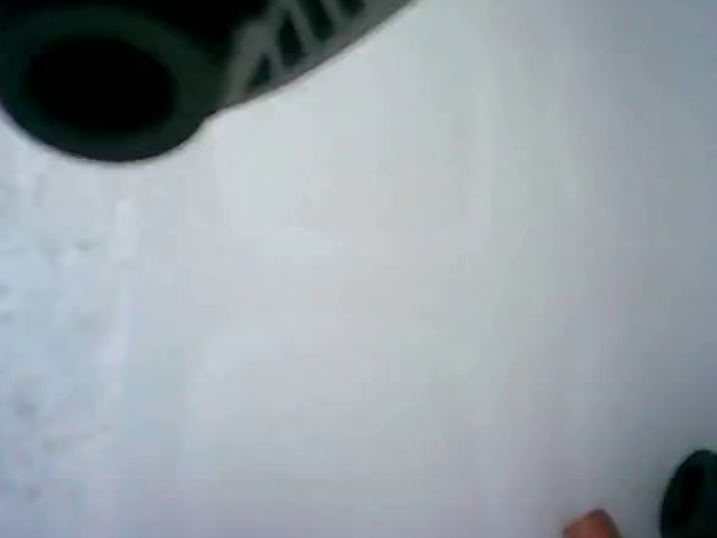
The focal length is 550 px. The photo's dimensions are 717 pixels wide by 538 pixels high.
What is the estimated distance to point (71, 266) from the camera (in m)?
0.231

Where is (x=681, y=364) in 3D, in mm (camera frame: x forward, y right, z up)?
(246, 141, -42)

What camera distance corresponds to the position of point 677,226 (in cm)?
22.6

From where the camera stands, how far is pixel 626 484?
0.871ft

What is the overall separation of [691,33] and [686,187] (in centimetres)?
5.8

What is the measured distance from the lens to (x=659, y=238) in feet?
0.748

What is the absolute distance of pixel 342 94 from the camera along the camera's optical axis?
0.209 meters

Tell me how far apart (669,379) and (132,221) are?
24.2 centimetres

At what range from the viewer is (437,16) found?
0.201 metres

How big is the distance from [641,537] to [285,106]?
0.262 m

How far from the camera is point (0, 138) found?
0.704 ft

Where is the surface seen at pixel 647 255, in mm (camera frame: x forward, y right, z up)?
(230, 119, 6)

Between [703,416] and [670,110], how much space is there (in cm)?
13.9

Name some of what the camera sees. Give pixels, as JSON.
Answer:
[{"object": "black sleeve", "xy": [86, 85]}]

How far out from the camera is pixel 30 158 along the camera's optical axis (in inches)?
8.53
